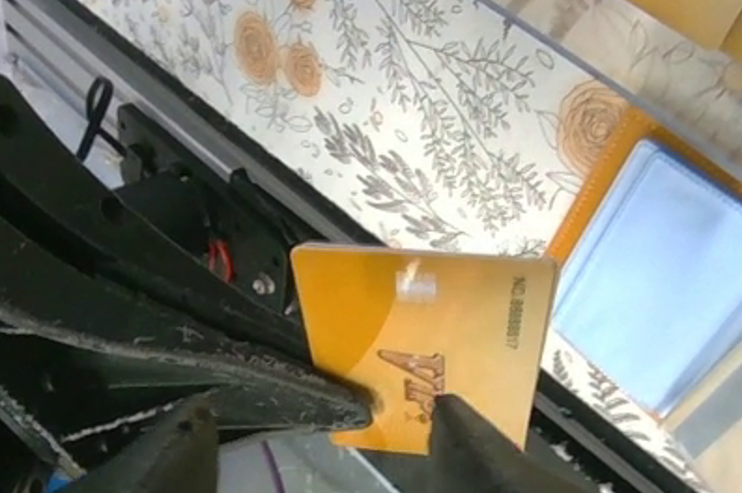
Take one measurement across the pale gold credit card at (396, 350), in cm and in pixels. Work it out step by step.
Actual span ~ 5.4 cm
Edge pixels: (309, 345), (538, 359)
Span in pixels = sqrt((538 - 309)**2 + (359 - 345)**2) = 229 px
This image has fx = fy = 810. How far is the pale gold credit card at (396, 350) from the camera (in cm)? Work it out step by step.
Depth = focal length * actual span / span in pixels = 810 * 5.4 / 229 = 19.1 cm
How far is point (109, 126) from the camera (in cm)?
60.9
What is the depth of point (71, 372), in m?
0.201
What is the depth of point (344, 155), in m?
0.416
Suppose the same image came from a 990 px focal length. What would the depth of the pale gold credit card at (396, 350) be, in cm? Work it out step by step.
Depth = focal length * actual span / span in pixels = 990 * 5.4 / 229 = 23.3 cm
